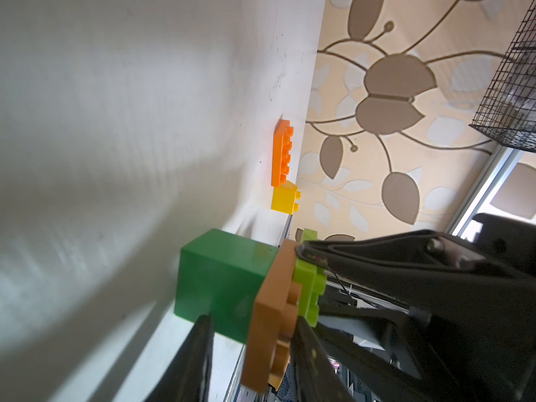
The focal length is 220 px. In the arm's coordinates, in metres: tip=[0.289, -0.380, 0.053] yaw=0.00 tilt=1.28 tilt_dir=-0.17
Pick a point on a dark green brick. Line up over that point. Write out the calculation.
Dark green brick: at (219, 275)
Going straight down, the gripper lands at: (232, 320)
Error right in the picture ≈ 0.007 m (measured parallel to the ground, though from here the point appears left of the landing spot)
Error up in the picture ≈ 0.017 m
Picture right, in the arm's axes = (cos(yaw), sin(yaw)) = (cos(0.00), sin(0.00)) = (1.000, 0.000)
Picture up, in the arm's axes = (-sin(yaw), cos(yaw)) = (0.000, 1.000)
Move = error right * picture right + error up * picture up = 0.007 * (1.000, 0.000) + 0.017 * (0.000, 1.000) = (0.007, 0.017) m
Goal = tip + move = (0.289, -0.380) + (0.007, 0.017) = (0.296, -0.363) m
Length of the move = sqrt(0.007^2 + 0.017^2) = 0.018 m
Lined up already (within 0.02 m)? 0.018 < 0.02, so yes
